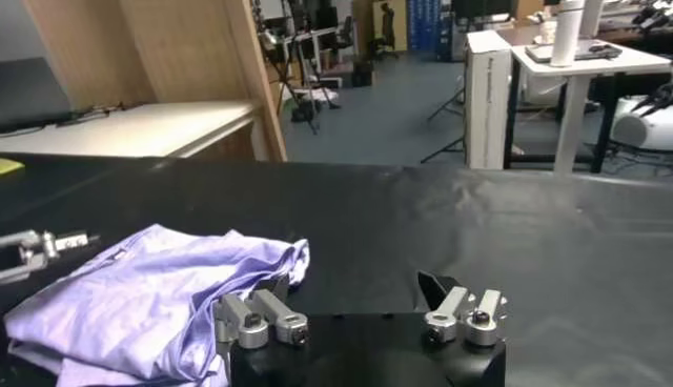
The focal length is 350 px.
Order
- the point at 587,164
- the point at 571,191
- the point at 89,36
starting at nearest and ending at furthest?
the point at 571,191, the point at 89,36, the point at 587,164

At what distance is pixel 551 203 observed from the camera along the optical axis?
0.47 m

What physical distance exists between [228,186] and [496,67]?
93.5cm

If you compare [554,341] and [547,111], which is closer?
[554,341]

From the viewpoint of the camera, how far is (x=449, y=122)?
3.24 metres

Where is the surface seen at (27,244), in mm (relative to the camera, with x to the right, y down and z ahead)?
(-288, 42, 319)

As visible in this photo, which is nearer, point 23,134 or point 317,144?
point 23,134

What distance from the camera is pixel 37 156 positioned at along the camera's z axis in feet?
3.35

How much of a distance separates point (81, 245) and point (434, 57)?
22.516 feet

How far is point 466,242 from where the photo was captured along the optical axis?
0.43m

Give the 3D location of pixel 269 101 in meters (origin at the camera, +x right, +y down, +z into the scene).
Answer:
(-0.243, -0.348, 1.228)

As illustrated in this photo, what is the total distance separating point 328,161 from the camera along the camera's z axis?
2818 mm

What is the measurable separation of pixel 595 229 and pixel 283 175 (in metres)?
0.49

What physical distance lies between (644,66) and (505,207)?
98.0 cm

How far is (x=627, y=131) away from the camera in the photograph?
2.24 m

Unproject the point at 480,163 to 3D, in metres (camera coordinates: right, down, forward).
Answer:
(0.522, -0.132, 1.271)

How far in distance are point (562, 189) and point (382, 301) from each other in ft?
1.09

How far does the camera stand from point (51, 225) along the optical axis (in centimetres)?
61.4

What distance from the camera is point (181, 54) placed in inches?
63.38

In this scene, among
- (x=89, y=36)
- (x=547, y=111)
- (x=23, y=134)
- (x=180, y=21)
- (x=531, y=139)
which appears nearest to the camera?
(x=23, y=134)

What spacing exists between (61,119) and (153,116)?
453 millimetres

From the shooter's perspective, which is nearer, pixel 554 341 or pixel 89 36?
pixel 554 341

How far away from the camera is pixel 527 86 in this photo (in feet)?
10.93
